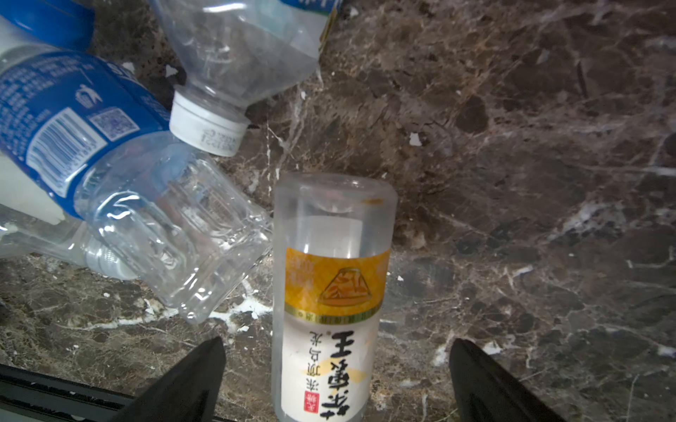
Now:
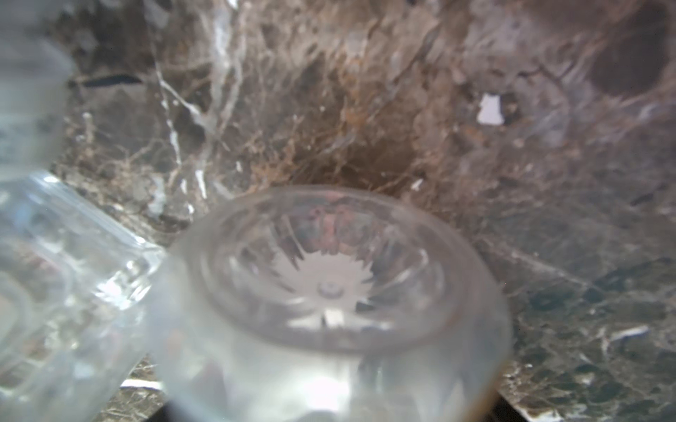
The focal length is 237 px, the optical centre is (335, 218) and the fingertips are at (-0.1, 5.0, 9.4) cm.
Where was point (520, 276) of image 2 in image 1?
[446, 229]
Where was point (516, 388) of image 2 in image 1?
[463, 318]
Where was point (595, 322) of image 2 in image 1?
[499, 262]
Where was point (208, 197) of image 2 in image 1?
[280, 182]
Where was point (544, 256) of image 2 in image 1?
[457, 216]
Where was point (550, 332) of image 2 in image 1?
[474, 270]
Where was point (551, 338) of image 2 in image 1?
[476, 275]
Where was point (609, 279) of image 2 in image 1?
[498, 231]
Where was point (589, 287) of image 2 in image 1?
[488, 237]
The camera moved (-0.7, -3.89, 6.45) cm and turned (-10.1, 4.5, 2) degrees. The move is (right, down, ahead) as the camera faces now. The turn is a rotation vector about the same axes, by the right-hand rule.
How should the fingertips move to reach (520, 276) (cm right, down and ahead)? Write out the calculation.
In image 1: (446, 229)
Lens distortion: small
Corrected for the turn = (446, 229) rotated by (10.1, -4.5, -2) degrees = (424, 184)
Shift in x = 424 − 520 = -96 px
Pixels from centre = 424 − 335 = 89 px
Depth = (focal length × move right − pixels from centre × move ahead) / shift = (237 × (-0.7) − 89 × 6.45) / (-96) = (-165.9 − 574.05) / (-96) = -739.95 / (-96) = 7.7 cm
Right of the camera = (x − centre x) × depth / focal length = (520 − 335) × 7.7 / 237 = 6.0 cm
Down from the camera = (y − centre y) × depth / focal length = (276 − 218) × 7.7 / 237 = 1.9 cm
From the fingertips = (right, down, depth) − fingertips = (6.0, 1.9, 7.7) − (-0.1, 5.0, 9.4) = (6.1, -3.1, -1.7) cm
Would closing now pinch that exact spot? no
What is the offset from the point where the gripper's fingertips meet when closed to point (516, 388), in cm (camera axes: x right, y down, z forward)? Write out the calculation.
In image 1: (463, 318)
Lens distortion: small
Corrected for the turn = (463, 318) rotated by (10.1, -4.5, -2) degrees = (436, 265)
Shift in y = 265 − 388 = -123 px
Pixels from centre = 265 − 218 = 47 px
Depth = (focal length × move down − pixels from centre × move ahead) / shift = (237 × (-3.89) − 47 × 6.45) / (-123) = (-921.93 − 303.15) / (-123) = -1225.08 / (-123) = 10.0 cm
Right of the camera ≈ 7.7 cm
Down from the camera ≈ 6.8 cm
From the fingertips = (right, down, depth) − fingertips = (7.7, 6.8, 10.0) − (-0.1, 5.0, 9.4) = (7.8, 1.8, 0.6) cm
Would closing now pinch that exact spot? no
